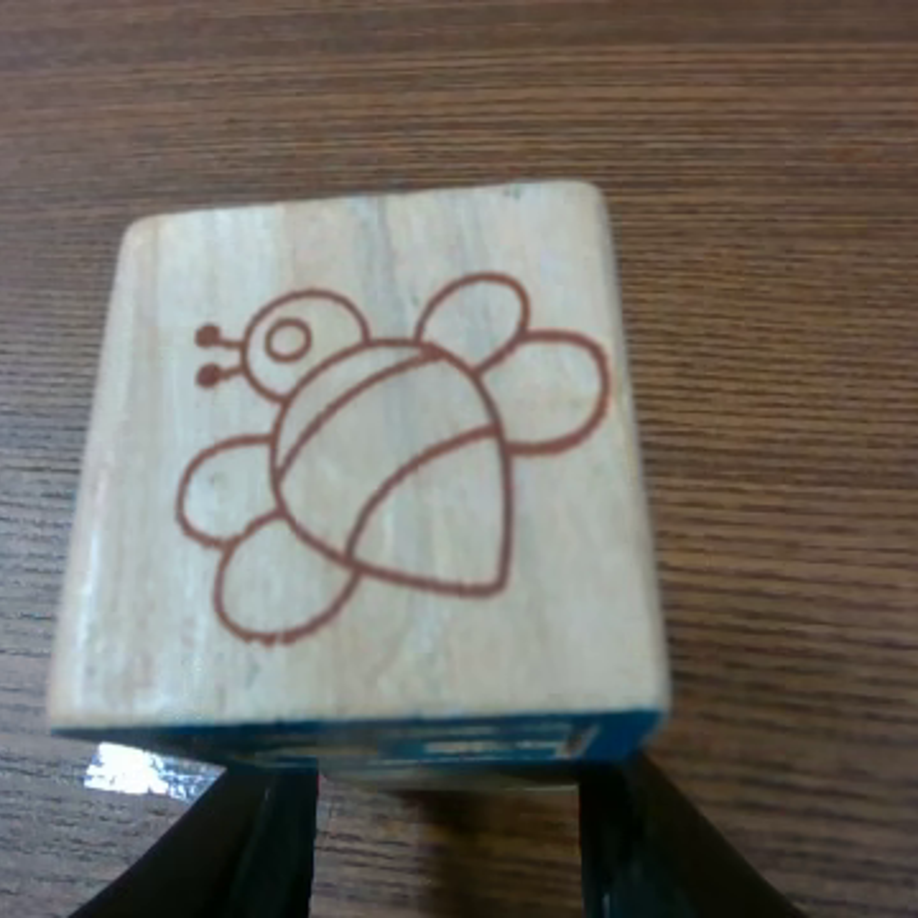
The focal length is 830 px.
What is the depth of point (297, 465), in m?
0.047
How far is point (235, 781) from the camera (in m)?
0.075
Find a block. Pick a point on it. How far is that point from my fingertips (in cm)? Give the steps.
Where the fingertips would meet: at (449, 760), depth ≈ 9.5 cm
Block: at (360, 590), depth ≈ 4.4 cm
Ahead = object depth − fingertip depth = 4.4 − 9.5 = -5.1 cm
Right of the fingertips ≈ -0.5 cm
Down from the fingertips ≈ -2.8 cm
Total distance = √(ahead² + right² + down²) = √((-5.1)² + (-0.5)² + (-2.8)²) = 5.8 cm
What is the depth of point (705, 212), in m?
0.158
